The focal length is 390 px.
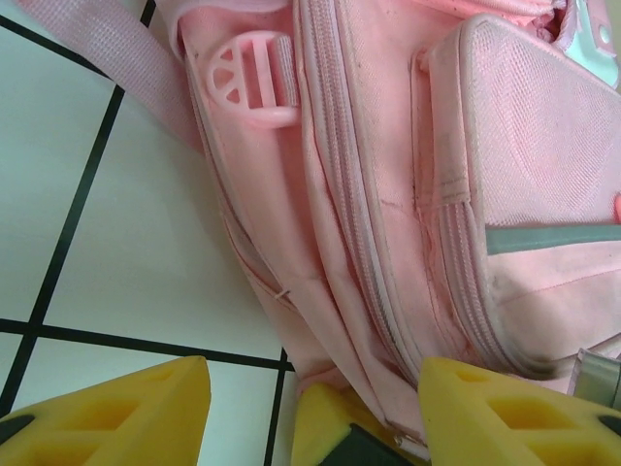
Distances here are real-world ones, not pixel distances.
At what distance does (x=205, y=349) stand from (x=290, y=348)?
0.120ft

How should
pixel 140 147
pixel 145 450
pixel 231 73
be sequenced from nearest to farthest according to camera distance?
pixel 145 450 → pixel 231 73 → pixel 140 147

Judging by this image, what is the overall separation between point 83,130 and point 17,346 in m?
0.078

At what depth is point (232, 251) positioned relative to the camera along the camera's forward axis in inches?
6.76

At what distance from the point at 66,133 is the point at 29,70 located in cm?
2.4

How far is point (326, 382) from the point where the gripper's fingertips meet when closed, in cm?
8.0

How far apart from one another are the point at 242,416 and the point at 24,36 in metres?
0.167

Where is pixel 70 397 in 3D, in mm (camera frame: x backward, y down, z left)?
(-71, 30, 44)

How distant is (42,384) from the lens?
4.84 inches

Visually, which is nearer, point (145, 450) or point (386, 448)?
point (145, 450)

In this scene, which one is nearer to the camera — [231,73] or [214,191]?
[231,73]

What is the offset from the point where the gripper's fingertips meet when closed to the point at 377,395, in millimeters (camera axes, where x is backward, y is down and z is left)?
(-37, 21, -22)

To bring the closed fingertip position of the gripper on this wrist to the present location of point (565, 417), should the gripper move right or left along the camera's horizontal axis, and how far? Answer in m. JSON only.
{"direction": "right", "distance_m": 0.042}

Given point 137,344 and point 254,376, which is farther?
point 254,376

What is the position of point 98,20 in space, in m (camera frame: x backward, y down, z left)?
(-0.153, -0.086, 0.084)

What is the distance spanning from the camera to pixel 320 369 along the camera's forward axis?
16.9cm

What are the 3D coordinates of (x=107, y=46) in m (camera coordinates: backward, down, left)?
(-0.153, -0.076, 0.081)

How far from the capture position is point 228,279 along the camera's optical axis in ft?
0.553

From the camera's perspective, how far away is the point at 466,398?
0.229 feet

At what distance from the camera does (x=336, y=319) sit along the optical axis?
0.434ft

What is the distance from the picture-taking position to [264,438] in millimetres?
167

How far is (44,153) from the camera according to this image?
134 mm

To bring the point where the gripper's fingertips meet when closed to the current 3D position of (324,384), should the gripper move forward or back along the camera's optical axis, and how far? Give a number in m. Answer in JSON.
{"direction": "forward", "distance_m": 0.071}

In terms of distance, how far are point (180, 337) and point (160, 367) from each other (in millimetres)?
71

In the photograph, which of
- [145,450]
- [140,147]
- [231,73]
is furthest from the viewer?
[140,147]

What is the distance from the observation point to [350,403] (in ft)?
0.504
